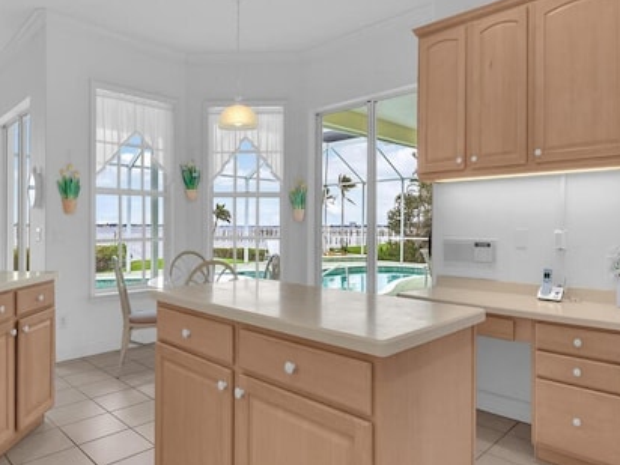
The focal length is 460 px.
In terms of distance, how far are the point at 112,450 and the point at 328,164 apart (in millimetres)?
3533

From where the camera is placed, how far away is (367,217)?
15.5ft

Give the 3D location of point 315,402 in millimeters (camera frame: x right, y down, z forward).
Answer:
(11, 494, 1353)

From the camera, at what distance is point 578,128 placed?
2570 mm

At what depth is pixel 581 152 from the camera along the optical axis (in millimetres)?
2561

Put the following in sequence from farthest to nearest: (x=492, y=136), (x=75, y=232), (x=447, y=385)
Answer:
(x=75, y=232), (x=492, y=136), (x=447, y=385)

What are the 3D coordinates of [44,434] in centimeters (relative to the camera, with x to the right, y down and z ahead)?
(-160, 122, 268)

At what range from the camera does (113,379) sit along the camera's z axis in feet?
12.0

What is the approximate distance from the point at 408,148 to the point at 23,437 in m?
3.72

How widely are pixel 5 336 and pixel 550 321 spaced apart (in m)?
2.80

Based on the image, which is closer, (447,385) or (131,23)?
(447,385)

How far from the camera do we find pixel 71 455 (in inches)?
96.6

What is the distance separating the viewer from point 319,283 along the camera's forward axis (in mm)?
5186

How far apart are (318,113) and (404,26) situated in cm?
126

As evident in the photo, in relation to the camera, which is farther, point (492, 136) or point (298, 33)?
point (298, 33)

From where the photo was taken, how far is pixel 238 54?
16.9ft

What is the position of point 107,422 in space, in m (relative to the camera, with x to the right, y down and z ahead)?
(-1.30, 1.21, 2.88)

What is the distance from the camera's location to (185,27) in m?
4.46

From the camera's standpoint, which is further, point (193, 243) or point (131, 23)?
point (193, 243)

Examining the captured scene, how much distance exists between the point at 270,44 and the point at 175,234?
2.30 metres

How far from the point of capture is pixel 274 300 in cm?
179

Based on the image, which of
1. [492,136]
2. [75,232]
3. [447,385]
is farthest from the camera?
[75,232]

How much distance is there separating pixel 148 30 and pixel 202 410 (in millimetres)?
4018
